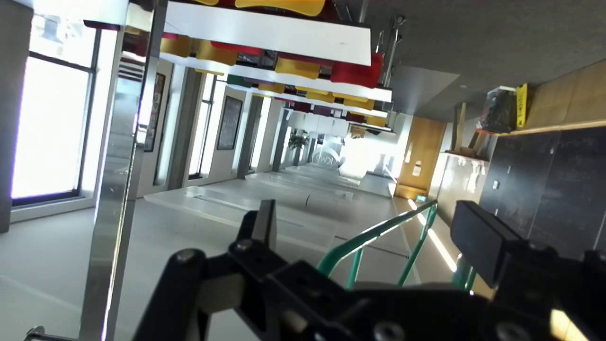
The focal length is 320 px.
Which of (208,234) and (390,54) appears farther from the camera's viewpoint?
(208,234)

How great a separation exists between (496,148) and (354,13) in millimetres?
3767

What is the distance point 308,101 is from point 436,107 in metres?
3.43

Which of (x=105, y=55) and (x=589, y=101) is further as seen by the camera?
(x=105, y=55)

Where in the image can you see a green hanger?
(373, 233)

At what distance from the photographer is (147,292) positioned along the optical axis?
8.734ft

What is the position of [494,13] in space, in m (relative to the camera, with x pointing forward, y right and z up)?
(2.721, 1.643, 1.310)

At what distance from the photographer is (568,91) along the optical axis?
3650 mm

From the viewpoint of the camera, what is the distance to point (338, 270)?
394.5cm

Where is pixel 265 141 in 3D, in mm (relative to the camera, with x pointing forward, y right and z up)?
(7479, -746, 652)

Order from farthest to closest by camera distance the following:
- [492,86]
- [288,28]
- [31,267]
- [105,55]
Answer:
1. [492,86]
2. [105,55]
3. [31,267]
4. [288,28]

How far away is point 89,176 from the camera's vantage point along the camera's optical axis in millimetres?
4259

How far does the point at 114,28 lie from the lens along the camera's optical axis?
122.53 inches

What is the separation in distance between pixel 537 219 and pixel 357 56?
3047 mm

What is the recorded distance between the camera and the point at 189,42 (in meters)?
3.53

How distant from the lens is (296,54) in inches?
102.30

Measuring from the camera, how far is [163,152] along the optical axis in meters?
5.43

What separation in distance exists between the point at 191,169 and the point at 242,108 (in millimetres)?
1893
